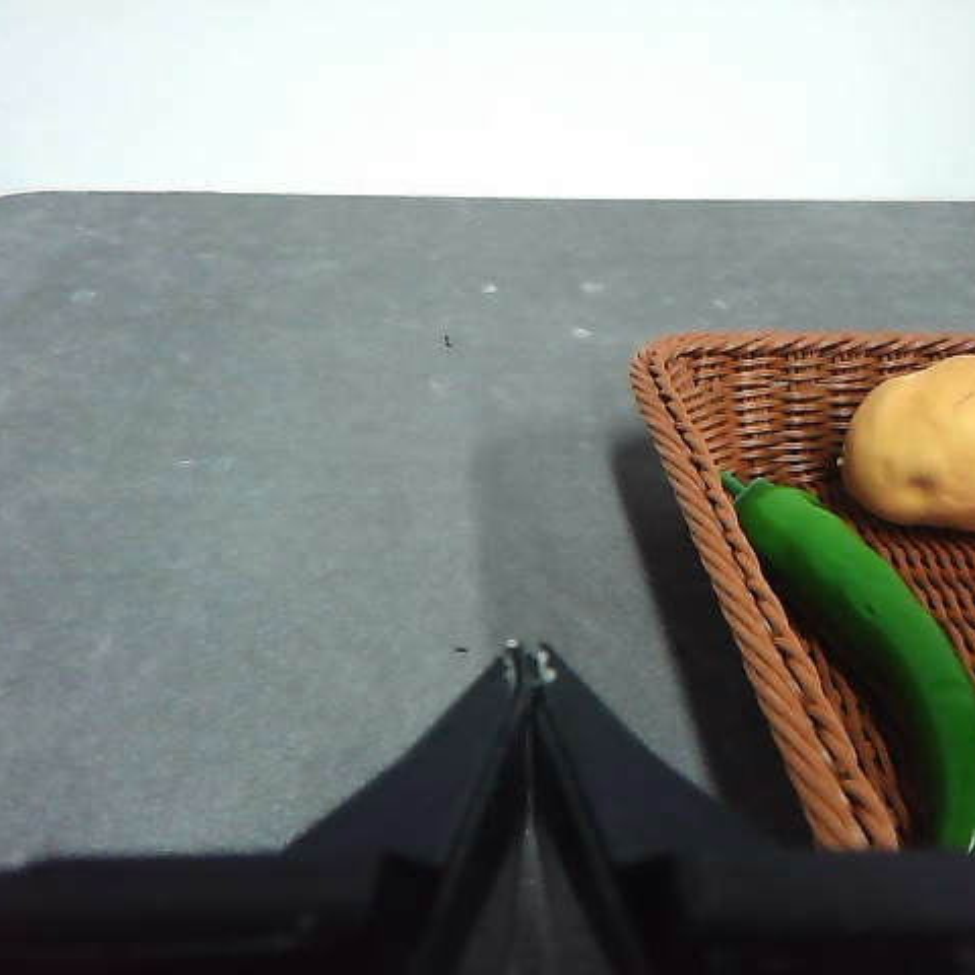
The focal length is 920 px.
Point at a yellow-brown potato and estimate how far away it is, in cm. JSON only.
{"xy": [971, 441], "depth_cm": 31.3}
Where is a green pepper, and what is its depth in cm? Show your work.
Position in the image: (882, 634)
Opposite edges: (843, 667), (930, 615)
Size in pixels = √((930 − 843)² + (667 − 615)²) = 101 px
True size ≈ 3.0 cm
Distance from the camera = focal length × true size / size in pixels = 920 × 3.0 / 101 = 27.3 cm
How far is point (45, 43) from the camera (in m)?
0.65
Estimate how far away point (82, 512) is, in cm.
35.3
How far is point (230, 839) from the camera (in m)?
0.24
